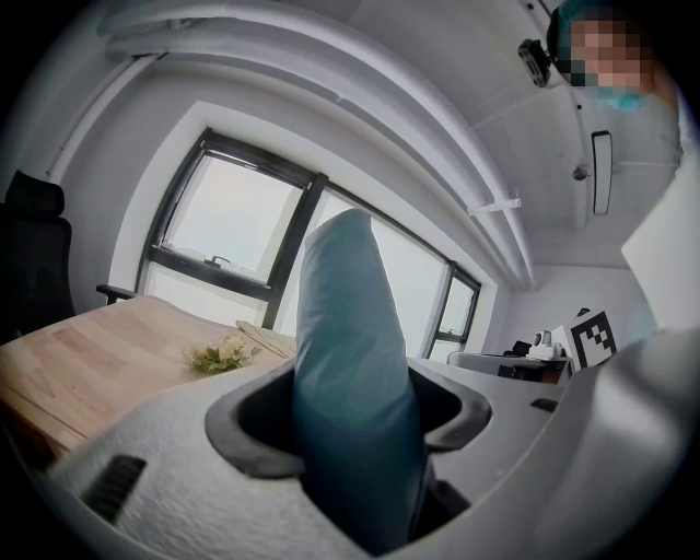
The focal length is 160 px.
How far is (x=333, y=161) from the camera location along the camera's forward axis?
89.6cm

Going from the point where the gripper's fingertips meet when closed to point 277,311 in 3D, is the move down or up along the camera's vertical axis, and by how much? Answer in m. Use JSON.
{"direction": "down", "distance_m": 0.157}

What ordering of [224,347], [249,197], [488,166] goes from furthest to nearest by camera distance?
[249,197] > [488,166] > [224,347]

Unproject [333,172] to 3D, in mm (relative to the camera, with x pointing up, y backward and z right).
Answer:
(721, -1010, -115)

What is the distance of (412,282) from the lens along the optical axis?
63.47 inches

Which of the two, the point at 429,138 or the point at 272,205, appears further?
the point at 272,205

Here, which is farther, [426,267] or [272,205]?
[426,267]

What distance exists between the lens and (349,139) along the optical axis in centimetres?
85.6

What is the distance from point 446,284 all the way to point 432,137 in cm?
151.6

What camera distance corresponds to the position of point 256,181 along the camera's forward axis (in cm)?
95.0

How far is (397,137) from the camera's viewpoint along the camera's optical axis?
2.654ft

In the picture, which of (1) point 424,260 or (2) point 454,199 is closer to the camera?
(2) point 454,199

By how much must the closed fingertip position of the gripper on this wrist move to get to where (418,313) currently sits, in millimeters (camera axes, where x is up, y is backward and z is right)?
(-326, -1570, 725)

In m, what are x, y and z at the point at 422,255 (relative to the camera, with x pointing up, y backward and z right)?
(0.241, -1.656, 0.768)

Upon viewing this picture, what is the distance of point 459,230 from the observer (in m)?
1.38

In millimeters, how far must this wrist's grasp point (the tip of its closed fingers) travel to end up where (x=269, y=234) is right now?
1130

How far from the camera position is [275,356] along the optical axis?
22.59 inches

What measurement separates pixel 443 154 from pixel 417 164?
8.36 inches

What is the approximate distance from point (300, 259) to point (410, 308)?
1179 mm

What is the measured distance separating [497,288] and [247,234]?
3008 millimetres

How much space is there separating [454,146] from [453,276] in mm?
1426

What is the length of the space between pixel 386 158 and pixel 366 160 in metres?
0.18

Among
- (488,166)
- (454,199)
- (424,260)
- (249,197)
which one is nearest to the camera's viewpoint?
(488,166)

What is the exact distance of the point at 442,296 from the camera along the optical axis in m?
1.75

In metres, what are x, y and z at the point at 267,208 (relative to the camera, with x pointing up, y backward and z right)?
(0.475, -1.008, -0.561)

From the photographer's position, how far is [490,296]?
1969 millimetres

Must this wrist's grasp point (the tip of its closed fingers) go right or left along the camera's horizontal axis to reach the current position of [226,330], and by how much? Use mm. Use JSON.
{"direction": "left", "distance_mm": 534}
